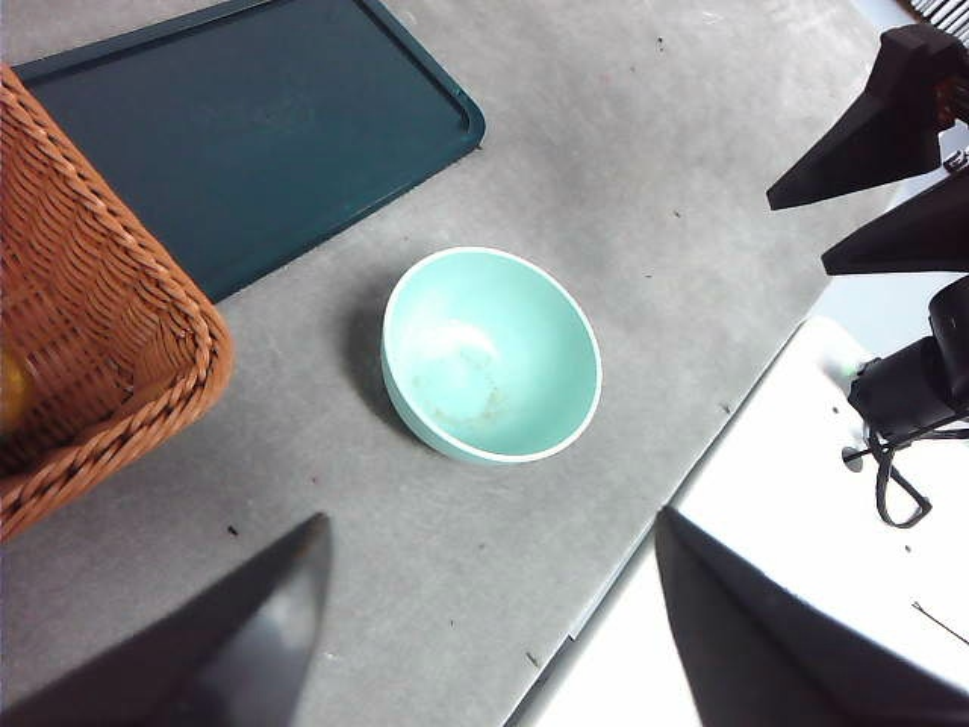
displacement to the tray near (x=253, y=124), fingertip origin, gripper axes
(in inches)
Go 5.7 in to the left, 2.4 in up and 13.0 in forward.

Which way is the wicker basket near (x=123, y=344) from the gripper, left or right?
Left, as far as I can tell.

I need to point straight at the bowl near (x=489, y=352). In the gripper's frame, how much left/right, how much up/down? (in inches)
The sideways and vertical offset from the gripper's axis to the bowl near (x=489, y=352) is 0.2 in to the left and 2.6 in down.

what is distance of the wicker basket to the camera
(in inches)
About 12.2 in.

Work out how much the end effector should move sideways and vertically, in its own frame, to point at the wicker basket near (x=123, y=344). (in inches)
To center the wicker basket near (x=123, y=344) on the tool axis, the gripper moves 6.6 in to the left and 1.2 in down.

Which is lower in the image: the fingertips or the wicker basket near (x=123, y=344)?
In the image, the fingertips appear lower than the wicker basket near (x=123, y=344).

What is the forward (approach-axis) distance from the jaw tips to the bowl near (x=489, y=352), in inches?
I'd say 11.2 in.

